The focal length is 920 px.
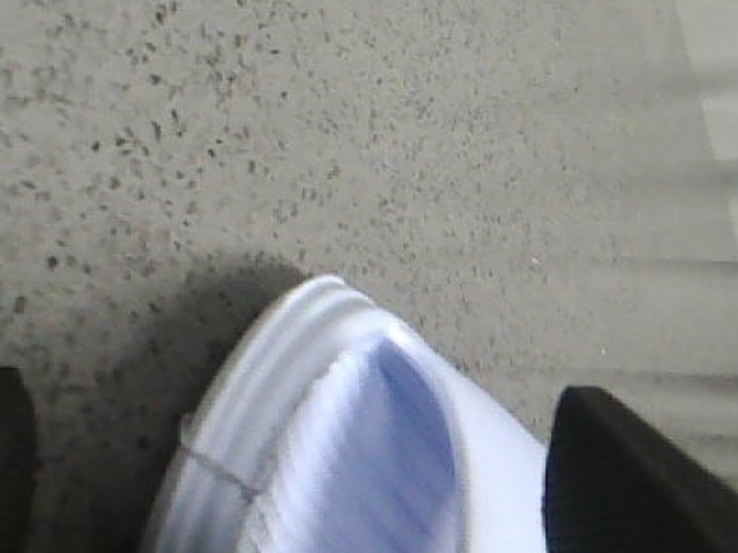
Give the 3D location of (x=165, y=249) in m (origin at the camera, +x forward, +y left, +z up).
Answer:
(0.154, 0.034, 0.004)

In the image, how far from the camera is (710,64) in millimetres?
579

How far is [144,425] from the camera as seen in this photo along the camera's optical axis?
151 millimetres

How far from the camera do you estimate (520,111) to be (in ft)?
0.98

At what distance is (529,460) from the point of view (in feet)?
0.62

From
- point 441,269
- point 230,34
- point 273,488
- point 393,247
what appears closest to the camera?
point 273,488

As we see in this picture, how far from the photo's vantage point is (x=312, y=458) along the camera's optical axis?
0.16 m

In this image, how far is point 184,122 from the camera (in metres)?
0.16

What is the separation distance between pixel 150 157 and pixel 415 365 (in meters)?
0.06

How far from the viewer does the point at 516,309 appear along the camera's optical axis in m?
0.29

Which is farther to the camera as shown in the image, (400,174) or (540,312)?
(540,312)

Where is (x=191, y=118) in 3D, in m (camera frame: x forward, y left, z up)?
(0.159, 0.031, 0.028)

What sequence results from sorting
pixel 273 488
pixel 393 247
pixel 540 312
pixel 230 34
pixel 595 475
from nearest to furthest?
pixel 595 475
pixel 273 488
pixel 230 34
pixel 393 247
pixel 540 312

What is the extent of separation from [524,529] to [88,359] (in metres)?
0.08

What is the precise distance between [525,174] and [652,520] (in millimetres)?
218

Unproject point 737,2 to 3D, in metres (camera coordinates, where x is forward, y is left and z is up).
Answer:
(0.617, -0.241, 0.181)

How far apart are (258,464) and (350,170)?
0.312 feet

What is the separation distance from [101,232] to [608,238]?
0.28 m

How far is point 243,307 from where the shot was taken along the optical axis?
173 mm

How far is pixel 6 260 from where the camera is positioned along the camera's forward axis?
4.97 inches

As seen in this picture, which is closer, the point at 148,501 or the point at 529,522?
the point at 148,501
